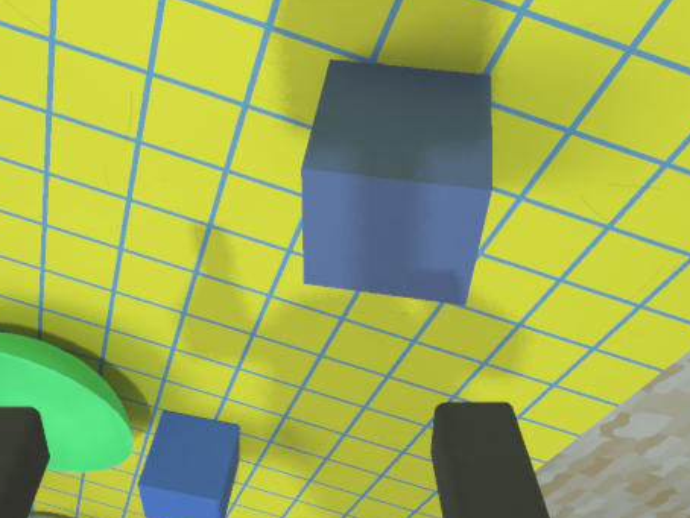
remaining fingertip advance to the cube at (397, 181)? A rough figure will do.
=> 66 millimeters
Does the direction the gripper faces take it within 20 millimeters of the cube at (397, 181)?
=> No
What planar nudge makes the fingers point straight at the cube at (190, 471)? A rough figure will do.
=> 42 millimeters left; 188 millimeters down
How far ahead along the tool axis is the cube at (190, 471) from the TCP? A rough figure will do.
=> 155 millimeters
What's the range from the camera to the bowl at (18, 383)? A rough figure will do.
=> 349 millimeters
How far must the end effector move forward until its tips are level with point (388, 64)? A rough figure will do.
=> 107 millimeters
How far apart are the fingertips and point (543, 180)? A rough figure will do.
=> 135 millimeters
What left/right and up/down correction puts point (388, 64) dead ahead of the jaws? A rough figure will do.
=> 31 millimeters right; 18 millimeters up
